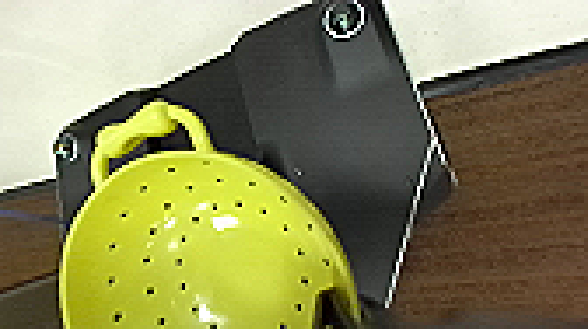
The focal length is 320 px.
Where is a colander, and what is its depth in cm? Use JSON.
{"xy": [204, 250], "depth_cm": 15.7}
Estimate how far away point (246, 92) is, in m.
0.472
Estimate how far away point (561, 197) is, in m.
0.548
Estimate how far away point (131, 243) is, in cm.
15.0
